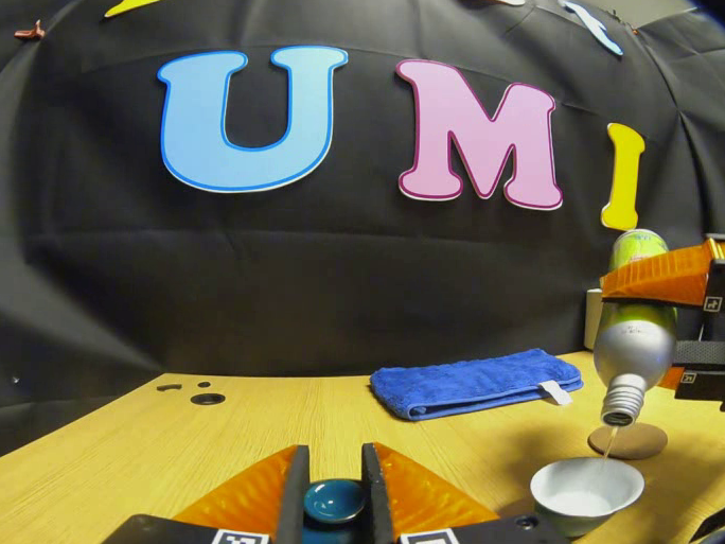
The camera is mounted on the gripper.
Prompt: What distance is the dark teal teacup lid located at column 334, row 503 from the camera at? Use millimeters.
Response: About 97 mm

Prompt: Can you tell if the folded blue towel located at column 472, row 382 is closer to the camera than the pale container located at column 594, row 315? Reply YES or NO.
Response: YES

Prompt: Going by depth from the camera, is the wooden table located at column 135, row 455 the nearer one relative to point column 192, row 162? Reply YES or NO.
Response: YES

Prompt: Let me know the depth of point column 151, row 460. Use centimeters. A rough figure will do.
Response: About 24 cm

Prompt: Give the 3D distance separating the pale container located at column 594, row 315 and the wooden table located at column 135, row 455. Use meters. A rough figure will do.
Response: About 0.93 m

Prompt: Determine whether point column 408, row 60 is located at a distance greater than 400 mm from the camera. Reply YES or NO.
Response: YES

